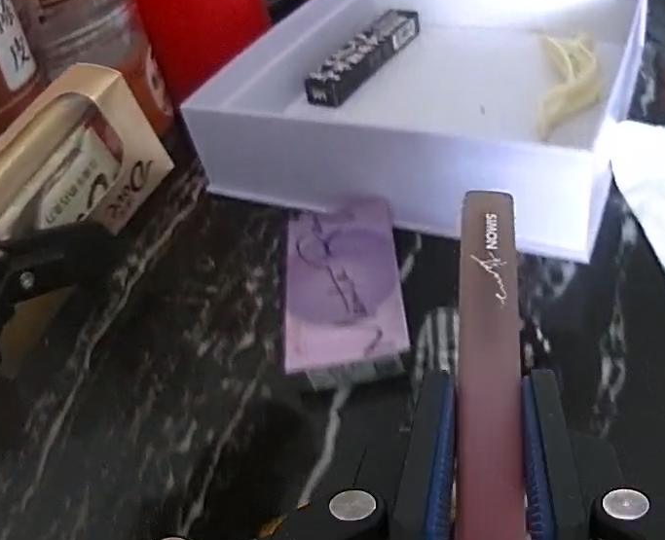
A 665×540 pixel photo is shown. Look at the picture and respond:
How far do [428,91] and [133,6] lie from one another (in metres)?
0.204

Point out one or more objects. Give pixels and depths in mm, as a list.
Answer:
- small black lettered carton (363, 57): 390 mm
- flat lilac carton (339, 296): 253 mm
- open white rigid gift box (402, 160): 264 mm
- slim matte dusty-pink bar (490, 403): 110 mm
- cream feather-shaped clip (570, 77): 326 mm

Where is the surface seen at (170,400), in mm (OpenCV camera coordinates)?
(-74, 58, 259)

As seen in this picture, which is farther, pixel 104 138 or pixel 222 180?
pixel 222 180

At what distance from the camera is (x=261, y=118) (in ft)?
0.957

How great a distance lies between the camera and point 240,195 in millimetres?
346

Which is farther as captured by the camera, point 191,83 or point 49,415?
point 191,83

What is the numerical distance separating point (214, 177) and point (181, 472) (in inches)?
7.05

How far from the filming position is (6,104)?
304mm

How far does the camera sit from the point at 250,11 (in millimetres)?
407

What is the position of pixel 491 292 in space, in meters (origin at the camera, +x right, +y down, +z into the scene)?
(0.035, 0.005, 0.131)

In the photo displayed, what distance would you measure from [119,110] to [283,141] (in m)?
0.117

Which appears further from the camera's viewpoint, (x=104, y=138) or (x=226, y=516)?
(x=226, y=516)

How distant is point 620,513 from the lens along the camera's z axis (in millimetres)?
67

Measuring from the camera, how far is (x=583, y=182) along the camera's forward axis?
22.3cm

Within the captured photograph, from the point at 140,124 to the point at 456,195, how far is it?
140 millimetres

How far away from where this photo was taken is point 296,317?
9.89 inches

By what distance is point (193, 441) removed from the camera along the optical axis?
24.1 cm
